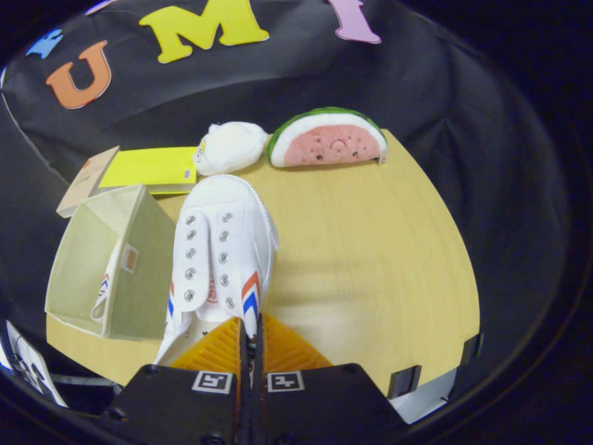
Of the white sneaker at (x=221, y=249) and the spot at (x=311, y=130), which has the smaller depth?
white sneaker at (x=221, y=249)
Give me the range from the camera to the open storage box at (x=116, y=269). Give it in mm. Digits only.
188
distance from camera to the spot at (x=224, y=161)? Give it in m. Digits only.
0.44
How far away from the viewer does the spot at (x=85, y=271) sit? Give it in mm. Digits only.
250
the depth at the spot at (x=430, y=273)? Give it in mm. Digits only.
340
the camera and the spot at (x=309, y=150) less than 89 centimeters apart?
Yes.
